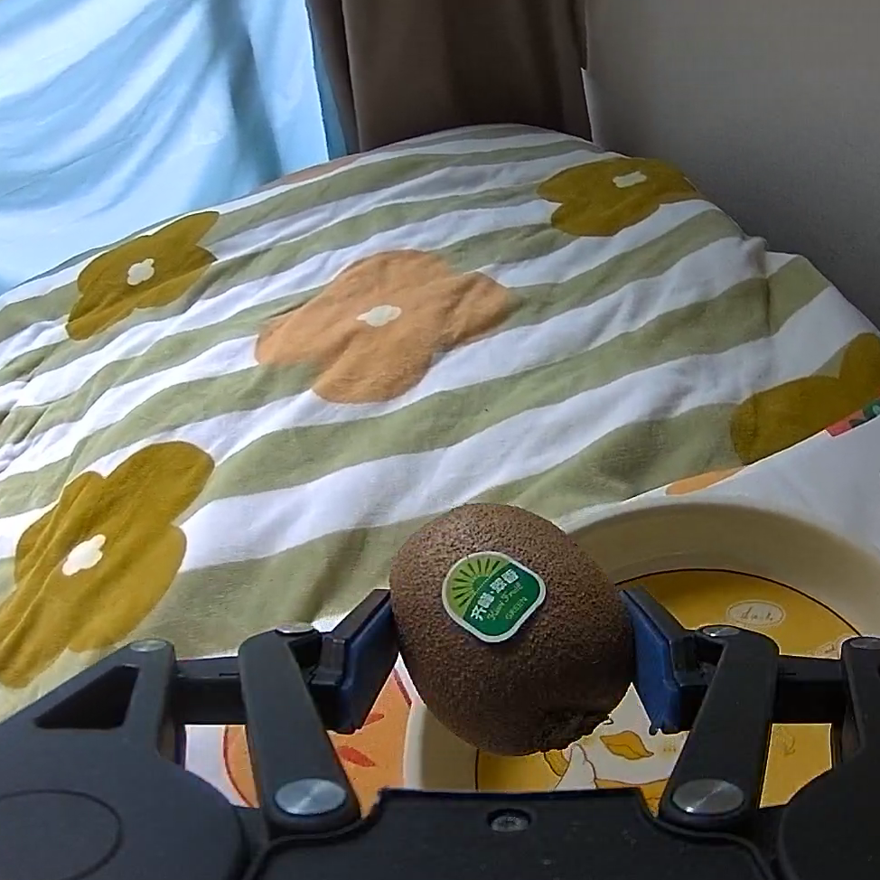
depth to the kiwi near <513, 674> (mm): 121
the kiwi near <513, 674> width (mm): 45
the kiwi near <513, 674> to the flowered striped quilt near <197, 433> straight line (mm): 617
